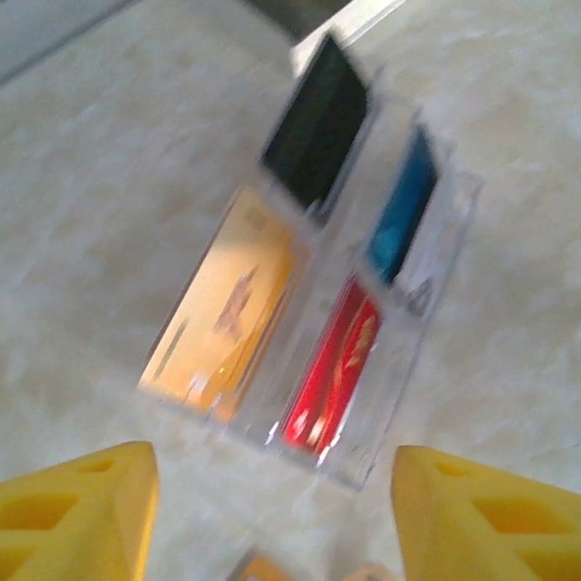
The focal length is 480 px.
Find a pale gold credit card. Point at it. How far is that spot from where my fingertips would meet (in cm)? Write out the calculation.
Where the fingertips would meet: at (274, 468), depth ~ 9.4 cm
Pale gold credit card: at (210, 345), depth ~ 20.5 cm
Forward = object depth - fingertip depth = 20.5 - 9.4 = 11.1 cm
Right of the fingertips ~ -2.7 cm
Down from the fingertips ~ -1.2 cm
Total distance = sqrt(forward**2 + right**2 + down**2) = sqrt(11.1**2 + (-2.7)**2 + (-1.2)**2) = 11.5 cm
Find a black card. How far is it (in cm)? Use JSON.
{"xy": [315, 136], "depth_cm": 23.4}
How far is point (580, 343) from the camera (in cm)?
28.4
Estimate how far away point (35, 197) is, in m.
0.35
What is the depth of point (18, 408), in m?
0.30
